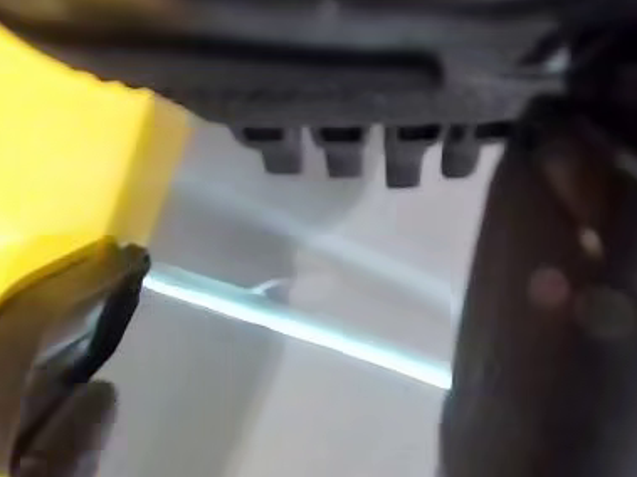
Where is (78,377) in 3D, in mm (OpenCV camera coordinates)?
(-145, 84, 323)

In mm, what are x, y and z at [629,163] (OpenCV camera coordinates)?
(28, -7, 43)

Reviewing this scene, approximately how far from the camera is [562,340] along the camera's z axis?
50 mm

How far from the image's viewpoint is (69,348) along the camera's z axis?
313mm

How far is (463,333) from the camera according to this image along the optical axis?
6.7cm

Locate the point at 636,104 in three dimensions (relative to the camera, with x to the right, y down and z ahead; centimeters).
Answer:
(3.3, -1.4, 5.0)

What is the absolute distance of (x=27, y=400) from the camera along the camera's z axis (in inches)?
10.78

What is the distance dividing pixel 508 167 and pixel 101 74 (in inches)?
1.95

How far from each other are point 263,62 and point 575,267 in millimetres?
39

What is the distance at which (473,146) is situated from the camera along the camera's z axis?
96 mm

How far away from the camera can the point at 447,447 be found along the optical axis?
0.071 meters

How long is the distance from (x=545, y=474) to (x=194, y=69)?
5.9cm

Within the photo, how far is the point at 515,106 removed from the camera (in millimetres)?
63

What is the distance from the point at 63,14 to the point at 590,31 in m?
0.052

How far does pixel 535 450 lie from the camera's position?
0.054m

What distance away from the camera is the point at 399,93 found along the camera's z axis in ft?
0.202

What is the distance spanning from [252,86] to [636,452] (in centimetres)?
5.7

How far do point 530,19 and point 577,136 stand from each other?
1.2 cm
